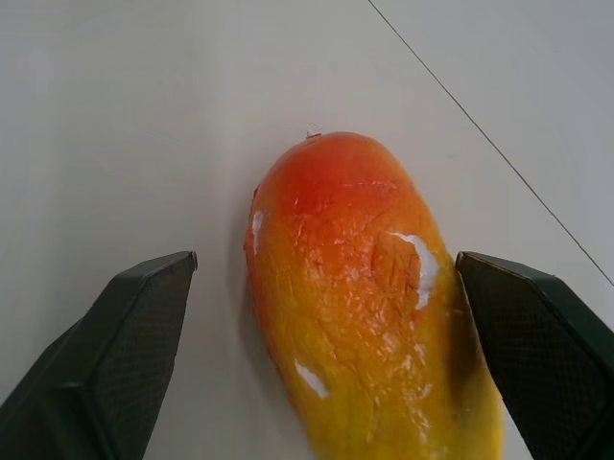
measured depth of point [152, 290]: 7.2 cm
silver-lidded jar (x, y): Not found
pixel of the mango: [366, 306]
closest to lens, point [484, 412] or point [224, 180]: Point [484, 412]
